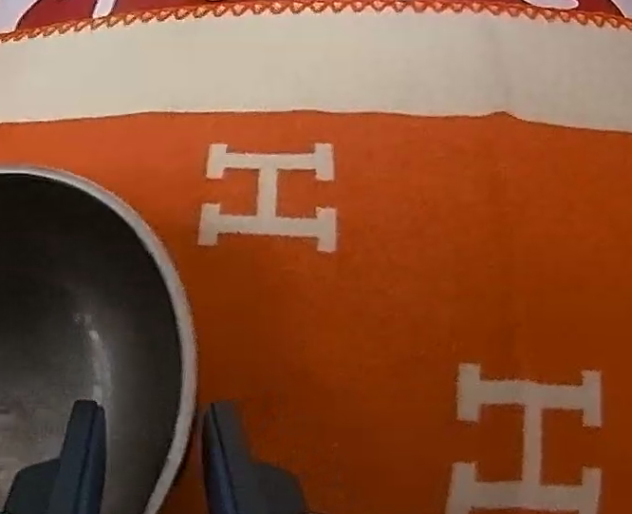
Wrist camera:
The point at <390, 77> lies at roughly 227mm from the camera.
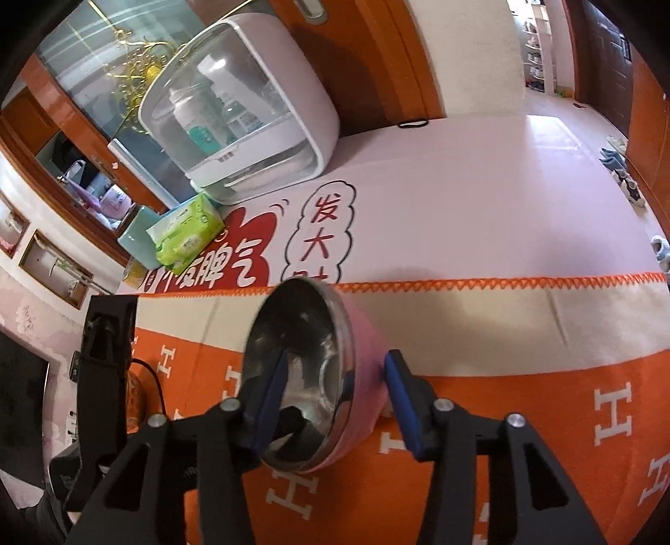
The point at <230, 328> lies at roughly 285mm from the camera.
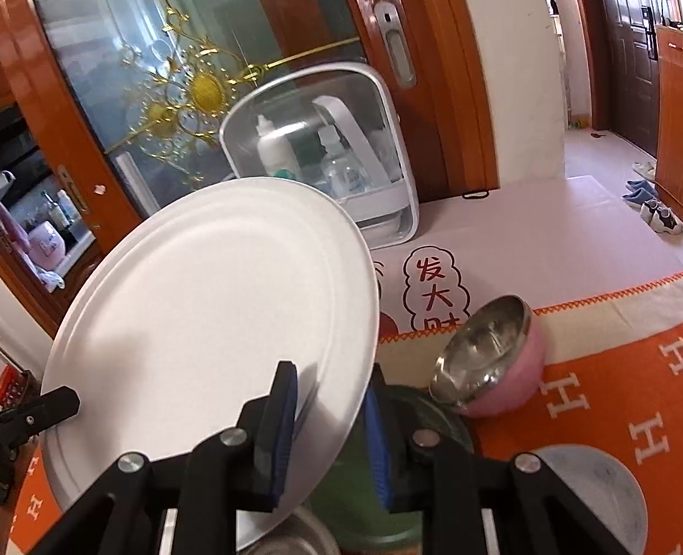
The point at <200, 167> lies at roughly 665mm from the camera.
